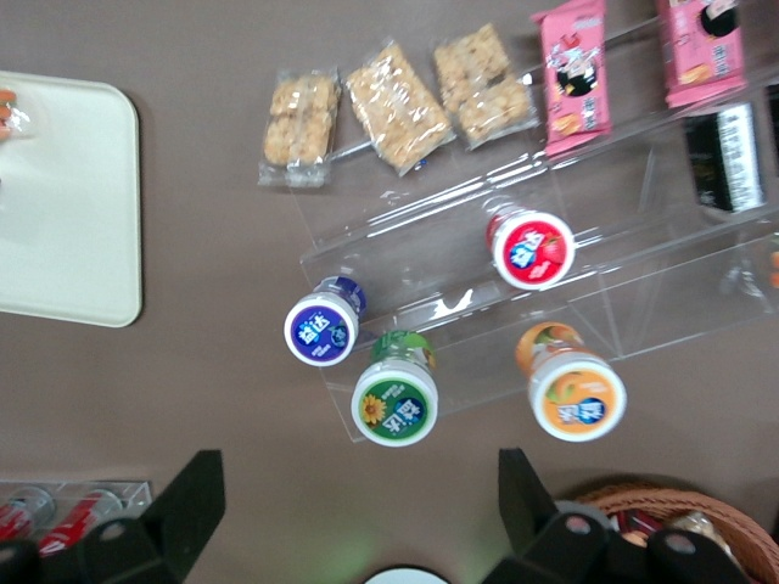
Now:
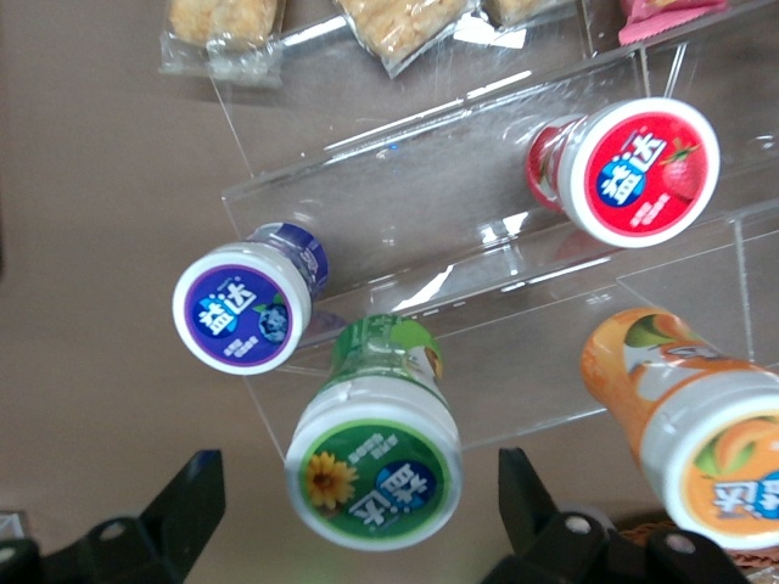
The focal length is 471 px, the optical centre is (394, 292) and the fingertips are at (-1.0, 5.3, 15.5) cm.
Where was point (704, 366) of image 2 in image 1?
[558, 351]
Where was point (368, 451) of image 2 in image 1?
[391, 393]
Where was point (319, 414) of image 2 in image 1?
[367, 377]
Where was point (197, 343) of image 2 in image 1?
[297, 349]
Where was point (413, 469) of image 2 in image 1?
[412, 402]
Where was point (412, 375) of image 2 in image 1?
[413, 360]
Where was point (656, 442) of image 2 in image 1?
[531, 388]
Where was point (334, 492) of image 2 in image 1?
[375, 414]
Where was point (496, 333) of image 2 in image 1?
[467, 341]
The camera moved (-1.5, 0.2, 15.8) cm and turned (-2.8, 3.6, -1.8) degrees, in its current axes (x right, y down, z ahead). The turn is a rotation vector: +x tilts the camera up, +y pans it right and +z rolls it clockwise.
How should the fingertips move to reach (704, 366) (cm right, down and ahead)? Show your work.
In image 1: (558, 351)
Lens distortion: small
Without the rotation = (558, 351) rotated by (2.8, -3.6, 1.8) degrees = (523, 331)
Parallax in x = 523 - 704 = -181 px
Pixels from centre = 523 - 394 = 129 px
Depth = (focal length · move right - pixels from centre · move ahead) / parallax = (471 · (-1.5) - 129 · 15.8) / (-181) = (-706.5 - 2038.2) / (-181) = -2744.7 / (-181) = 15.2 cm
Right of the camera = (x - centre x) · depth / focal length = (704 - 394) · 15.2 / 471 = 10.0 cm
Down from the camera = (y - centre y) · depth / focal length = (366 - 292) · 15.2 / 471 = 2.4 cm
Offset = (right, down, depth) - fingertips = (10.0, 2.4, 15.2) - (-1.0, 5.3, 15.5) = (11.0, -2.9, -0.3) cm
Between the fingers? no
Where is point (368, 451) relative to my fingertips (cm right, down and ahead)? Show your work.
In image 1: (391, 393)
Lens distortion: small
Without the rotation = (391, 393) rotated by (2.8, -3.6, 1.8) degrees = (359, 369)
Parallax in y = 369 - 451 = -82 px
Pixels from centre = 369 - 292 = 77 px
Depth = (focal length · move down - pixels from centre · move ahead) / parallax = (471 · 0.2 - 77 · 15.8) / (-82) = (94.2 - 1216.6) / (-82) = -1122.4 / (-82) = 13.7 cm
Right of the camera = (x - centre x) · depth / focal length = (368 - 394) · 13.7 / 471 = -0.8 cm
Down from the camera = (y - centre y) · depth / focal length = (451 - 292) · 13.7 / 471 = 4.6 cm
Offset = (right, down, depth) - fingertips = (-0.8, 4.6, 13.7) - (-1.0, 5.3, 15.5) = (0.2, -0.7, -1.8) cm
Between the fingers? yes
